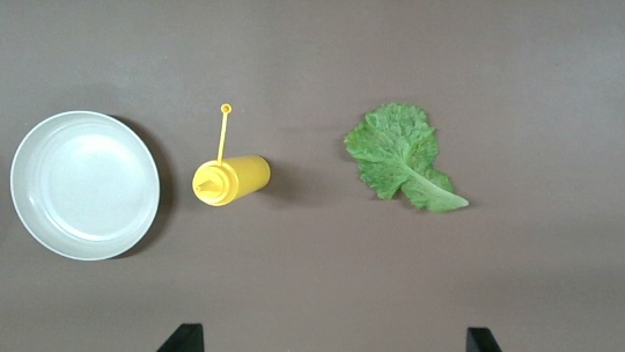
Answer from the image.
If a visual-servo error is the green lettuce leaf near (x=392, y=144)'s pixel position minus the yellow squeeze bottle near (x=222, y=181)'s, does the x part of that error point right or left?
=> right
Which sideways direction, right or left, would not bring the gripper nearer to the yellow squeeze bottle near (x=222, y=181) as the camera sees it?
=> right
